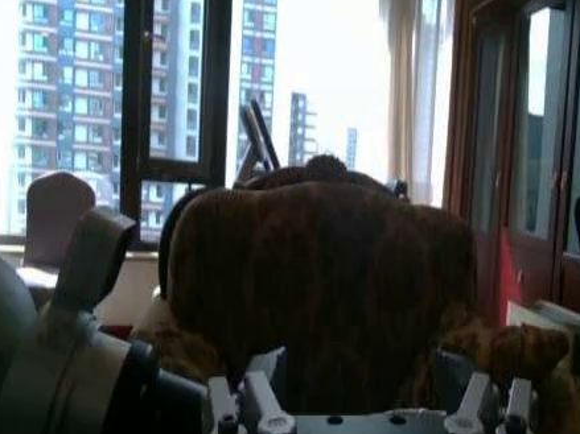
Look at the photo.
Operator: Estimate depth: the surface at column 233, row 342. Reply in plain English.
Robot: 4.1 feet or so.
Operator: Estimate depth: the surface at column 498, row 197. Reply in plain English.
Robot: 9.0 feet or so.
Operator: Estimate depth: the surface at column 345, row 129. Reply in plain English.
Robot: 11.1 feet or so.
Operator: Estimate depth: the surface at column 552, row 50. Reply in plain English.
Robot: 7.6 feet or so.
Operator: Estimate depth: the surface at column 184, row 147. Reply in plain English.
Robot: 10.7 feet or so.
